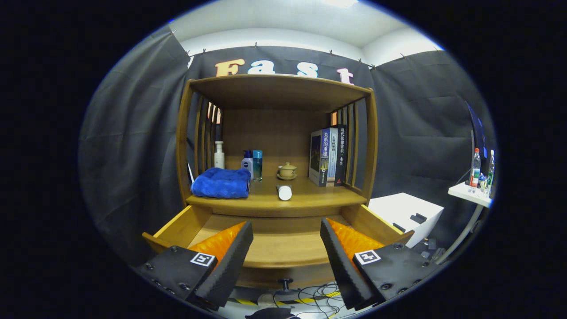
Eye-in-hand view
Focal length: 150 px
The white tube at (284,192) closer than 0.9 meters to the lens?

Yes.

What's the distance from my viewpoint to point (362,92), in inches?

Roughly 14.1 inches.

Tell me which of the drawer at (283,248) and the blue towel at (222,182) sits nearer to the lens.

The drawer, it seems.

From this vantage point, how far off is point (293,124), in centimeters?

Looks like 68.9 centimeters.

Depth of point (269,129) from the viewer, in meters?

0.678 meters.

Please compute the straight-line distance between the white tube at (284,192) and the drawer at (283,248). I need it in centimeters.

Straight line: 18.0 centimeters.

